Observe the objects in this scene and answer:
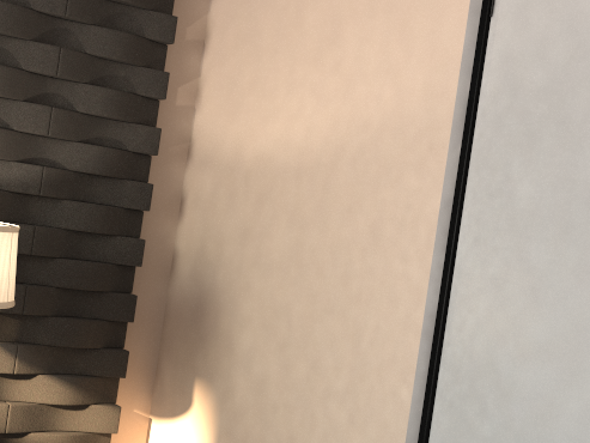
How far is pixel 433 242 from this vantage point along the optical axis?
2697mm

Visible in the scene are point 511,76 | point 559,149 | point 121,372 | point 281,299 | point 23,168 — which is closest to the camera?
point 559,149

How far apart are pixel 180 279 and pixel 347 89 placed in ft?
3.68

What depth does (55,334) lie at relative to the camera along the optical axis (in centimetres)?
363

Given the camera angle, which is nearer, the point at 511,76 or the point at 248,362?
the point at 511,76

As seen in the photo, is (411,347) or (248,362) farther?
(248,362)

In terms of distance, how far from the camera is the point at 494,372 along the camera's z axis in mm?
2524

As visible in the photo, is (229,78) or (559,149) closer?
(559,149)

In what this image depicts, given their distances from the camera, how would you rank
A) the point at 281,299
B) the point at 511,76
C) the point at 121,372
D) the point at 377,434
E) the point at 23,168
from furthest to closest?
1. the point at 121,372
2. the point at 23,168
3. the point at 281,299
4. the point at 377,434
5. the point at 511,76

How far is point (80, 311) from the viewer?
370cm

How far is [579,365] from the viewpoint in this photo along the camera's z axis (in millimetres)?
2303

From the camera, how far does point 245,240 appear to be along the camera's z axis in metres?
3.51

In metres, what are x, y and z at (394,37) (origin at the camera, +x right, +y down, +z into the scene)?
(0.28, -0.51, 2.95)

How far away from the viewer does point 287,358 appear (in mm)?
3203

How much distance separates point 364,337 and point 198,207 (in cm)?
113

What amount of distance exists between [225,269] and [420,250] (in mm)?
1028

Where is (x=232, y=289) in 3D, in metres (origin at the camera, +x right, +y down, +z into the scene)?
(-0.21, 0.23, 3.54)

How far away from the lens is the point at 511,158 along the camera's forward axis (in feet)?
8.44

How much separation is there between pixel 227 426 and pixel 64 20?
4.78 ft

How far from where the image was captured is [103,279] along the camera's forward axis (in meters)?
3.71

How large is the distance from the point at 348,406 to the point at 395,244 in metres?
0.48

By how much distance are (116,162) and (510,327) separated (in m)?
1.71

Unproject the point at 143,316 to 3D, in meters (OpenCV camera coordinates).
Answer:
(-0.55, 0.35, 3.89)
